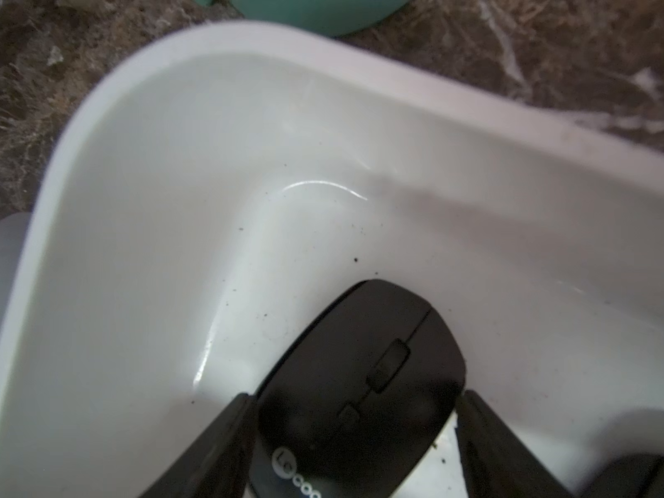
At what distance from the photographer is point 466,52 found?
10.7 centimetres

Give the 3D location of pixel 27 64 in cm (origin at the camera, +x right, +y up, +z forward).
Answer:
(-16.1, 9.1, 16.0)

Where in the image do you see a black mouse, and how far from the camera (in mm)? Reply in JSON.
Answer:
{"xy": [366, 366], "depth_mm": 92}

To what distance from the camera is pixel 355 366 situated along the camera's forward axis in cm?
9.2

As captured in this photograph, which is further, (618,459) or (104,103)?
(618,459)

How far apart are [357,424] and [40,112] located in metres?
0.21

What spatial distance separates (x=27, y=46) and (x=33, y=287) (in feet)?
0.54

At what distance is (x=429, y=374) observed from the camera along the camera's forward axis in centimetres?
9.1

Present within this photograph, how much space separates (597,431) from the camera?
0.10 metres

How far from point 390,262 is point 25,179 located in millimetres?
200

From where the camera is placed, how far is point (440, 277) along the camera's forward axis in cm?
11.0

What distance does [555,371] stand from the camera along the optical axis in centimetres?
10.1

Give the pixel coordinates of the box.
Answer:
[258, 38]

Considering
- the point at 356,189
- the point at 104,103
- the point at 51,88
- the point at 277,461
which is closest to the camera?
the point at 104,103

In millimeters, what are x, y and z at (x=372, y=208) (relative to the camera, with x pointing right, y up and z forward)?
(17, 16, 115)

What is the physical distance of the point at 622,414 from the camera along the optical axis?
0.10 meters

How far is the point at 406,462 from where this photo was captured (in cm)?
8.8

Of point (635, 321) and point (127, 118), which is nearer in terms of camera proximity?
point (127, 118)

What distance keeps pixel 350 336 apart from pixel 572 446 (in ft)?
0.32
